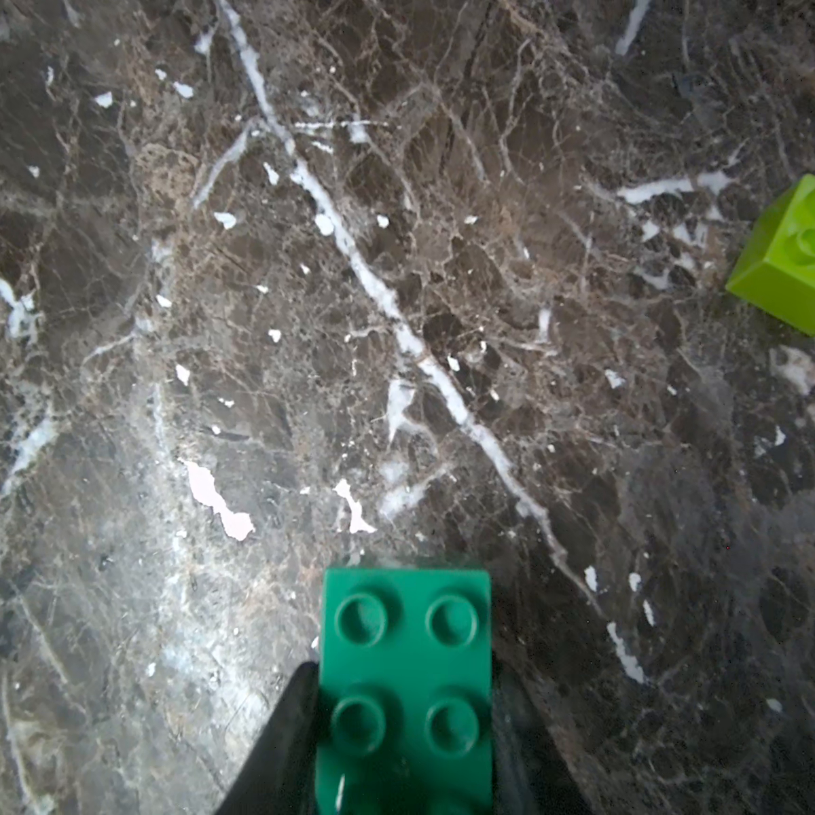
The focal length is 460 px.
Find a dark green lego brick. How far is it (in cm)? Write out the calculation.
Pixel: (402, 756)
Edge pixels: (320, 691), (490, 691)
Apparent span = 490 − 320 = 170 px
True span ≈ 3.0 cm
Depth = focal length × true span / apparent span = 460 × 3.0 / 170 = 8.1 cm
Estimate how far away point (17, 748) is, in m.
0.140
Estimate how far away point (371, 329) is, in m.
0.156
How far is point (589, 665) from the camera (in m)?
0.138
